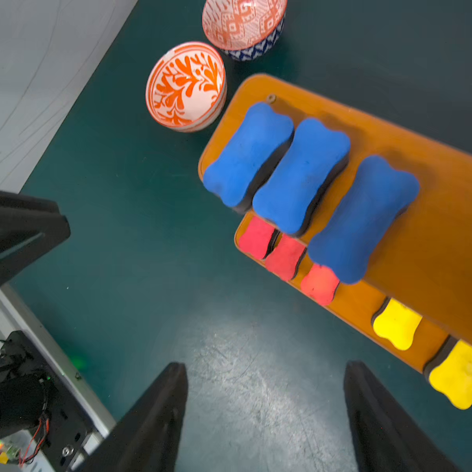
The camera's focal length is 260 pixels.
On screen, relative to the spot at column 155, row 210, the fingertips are lower.
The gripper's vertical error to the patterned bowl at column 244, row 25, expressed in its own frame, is 16.7 cm up.
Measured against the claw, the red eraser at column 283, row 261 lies right.
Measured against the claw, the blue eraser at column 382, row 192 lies right.
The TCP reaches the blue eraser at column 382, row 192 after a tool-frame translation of 6.8 cm right, 3.8 cm up and 8.5 cm forward.
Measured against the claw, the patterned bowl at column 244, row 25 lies left.
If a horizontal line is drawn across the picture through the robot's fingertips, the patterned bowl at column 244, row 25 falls above it.
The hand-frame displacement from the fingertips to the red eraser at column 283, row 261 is 2.5 cm right, 7.3 cm down and 19.1 cm forward.
